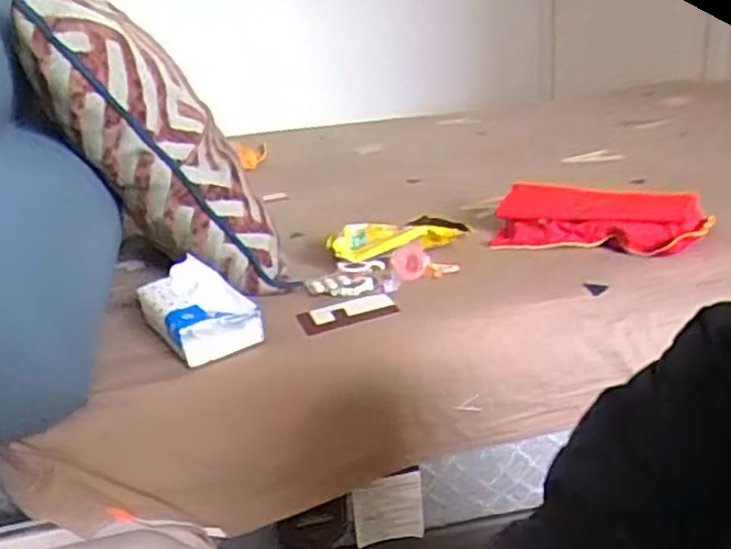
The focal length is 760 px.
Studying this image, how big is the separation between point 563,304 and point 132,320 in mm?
500

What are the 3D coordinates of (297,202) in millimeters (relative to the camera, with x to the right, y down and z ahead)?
(-123, -129, 1362)

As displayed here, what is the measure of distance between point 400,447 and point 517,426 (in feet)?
0.45

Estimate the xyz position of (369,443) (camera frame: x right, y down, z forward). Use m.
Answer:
(0.005, 0.178, 0.795)

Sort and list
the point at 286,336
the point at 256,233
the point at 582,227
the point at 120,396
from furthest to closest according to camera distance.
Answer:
1. the point at 582,227
2. the point at 256,233
3. the point at 286,336
4. the point at 120,396

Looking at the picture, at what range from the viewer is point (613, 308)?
87.6cm

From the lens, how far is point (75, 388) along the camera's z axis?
3.042 ft

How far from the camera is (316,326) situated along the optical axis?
0.84m

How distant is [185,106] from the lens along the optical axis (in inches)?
34.77

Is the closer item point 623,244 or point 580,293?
point 580,293

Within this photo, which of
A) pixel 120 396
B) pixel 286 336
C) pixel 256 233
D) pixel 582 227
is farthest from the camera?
pixel 582 227

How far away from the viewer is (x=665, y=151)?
1.68 m

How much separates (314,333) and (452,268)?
22.3cm

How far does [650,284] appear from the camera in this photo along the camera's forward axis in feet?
3.00

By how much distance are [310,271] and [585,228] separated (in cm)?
37.0

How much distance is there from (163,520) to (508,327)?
1.342 feet

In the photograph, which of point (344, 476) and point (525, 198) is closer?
point (344, 476)

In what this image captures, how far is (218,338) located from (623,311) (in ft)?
1.51

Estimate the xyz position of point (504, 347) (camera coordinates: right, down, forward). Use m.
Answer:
(0.151, 0.079, 0.831)

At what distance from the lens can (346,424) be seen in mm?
790

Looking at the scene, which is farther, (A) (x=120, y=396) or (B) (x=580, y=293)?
(B) (x=580, y=293)

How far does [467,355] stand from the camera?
0.82 metres

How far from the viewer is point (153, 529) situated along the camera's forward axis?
2.192 feet
